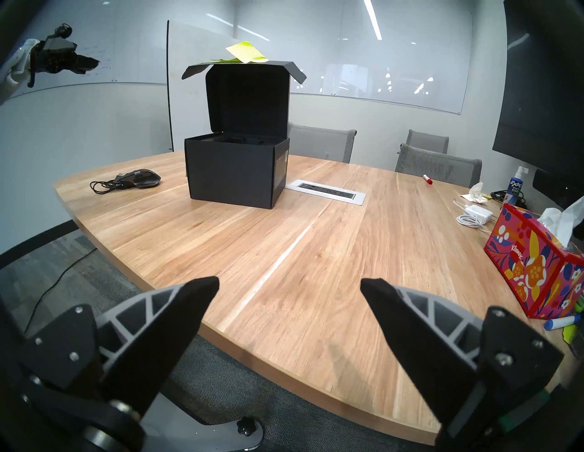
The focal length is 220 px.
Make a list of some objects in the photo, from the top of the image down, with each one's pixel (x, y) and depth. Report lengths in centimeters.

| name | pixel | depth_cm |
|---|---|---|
| whiteboard | [188, 45] | 195.4 |
| yellow sticky note | [245, 51] | 46.3 |
| whiteboard | [421, 58] | 207.9 |
| gray mesh chair | [428, 142] | 228.7 |
| gray mesh chair | [331, 144] | 125.7 |
| black cardboard box | [243, 161] | 50.9 |
| gray mesh chair | [460, 171] | 105.4 |
| black computer mouse | [142, 178] | 62.2 |
| crumpled white tissue | [474, 195] | 81.5 |
| white power adapter | [484, 215] | 59.1 |

